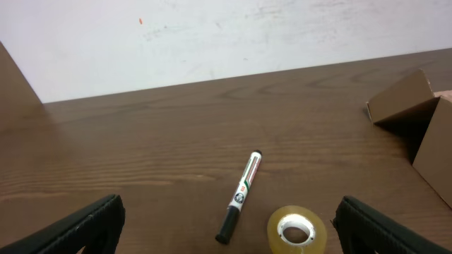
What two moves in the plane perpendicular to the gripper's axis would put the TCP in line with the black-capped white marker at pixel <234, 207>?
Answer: right: 0.9 cm, down: 12.3 cm
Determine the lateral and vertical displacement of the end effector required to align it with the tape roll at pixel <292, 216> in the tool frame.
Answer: right: 6.7 cm, down: 11.1 cm
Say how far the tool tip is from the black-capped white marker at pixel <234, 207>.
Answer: ~17.3 cm
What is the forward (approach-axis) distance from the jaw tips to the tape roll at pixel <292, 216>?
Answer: ~9.8 cm
